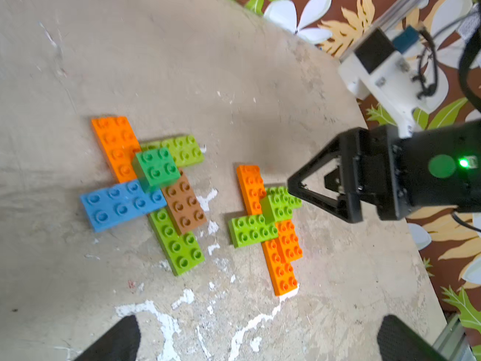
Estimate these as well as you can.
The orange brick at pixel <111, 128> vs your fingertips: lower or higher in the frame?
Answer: Higher.
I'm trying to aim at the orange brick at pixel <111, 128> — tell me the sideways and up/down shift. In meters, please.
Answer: 0.145 m to the left; 0.029 m up.
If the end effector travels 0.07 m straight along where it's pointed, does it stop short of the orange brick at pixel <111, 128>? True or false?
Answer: True.
